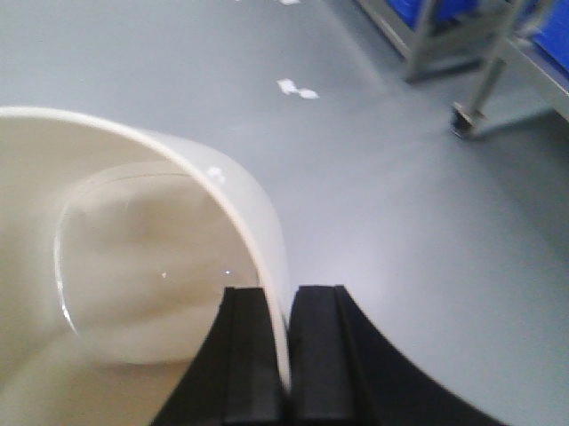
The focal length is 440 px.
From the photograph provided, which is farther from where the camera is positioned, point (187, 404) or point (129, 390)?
point (129, 390)

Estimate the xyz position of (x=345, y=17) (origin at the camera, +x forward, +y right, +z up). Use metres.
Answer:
(1.929, 0.268, 0.793)

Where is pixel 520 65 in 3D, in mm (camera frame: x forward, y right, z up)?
(1026, 547, 309)

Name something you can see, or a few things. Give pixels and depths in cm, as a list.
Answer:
- white bin [134,266]: 22.9 cm
- caster [460,120]: 152.0 cm

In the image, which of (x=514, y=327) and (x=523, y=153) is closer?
(x=514, y=327)

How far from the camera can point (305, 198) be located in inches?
53.34

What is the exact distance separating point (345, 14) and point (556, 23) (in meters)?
1.134

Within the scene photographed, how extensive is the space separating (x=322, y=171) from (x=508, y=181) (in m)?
0.579

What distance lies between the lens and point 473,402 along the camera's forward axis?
2.991 ft

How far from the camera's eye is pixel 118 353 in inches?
8.71

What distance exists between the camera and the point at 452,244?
124.8 centimetres

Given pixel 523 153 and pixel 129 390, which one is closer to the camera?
pixel 129 390

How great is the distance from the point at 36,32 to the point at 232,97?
898 mm

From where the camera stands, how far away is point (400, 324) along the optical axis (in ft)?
3.657

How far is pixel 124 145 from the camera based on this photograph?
0.566ft

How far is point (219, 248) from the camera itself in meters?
0.233

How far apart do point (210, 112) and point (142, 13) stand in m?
0.684

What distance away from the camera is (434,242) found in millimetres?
1252
